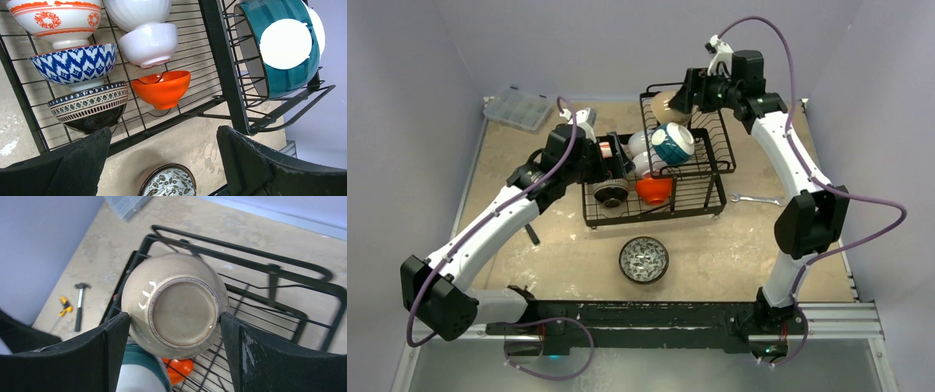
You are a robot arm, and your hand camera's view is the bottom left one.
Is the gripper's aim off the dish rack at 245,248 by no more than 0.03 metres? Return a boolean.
false
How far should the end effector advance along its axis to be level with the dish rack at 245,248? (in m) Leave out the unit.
0.035
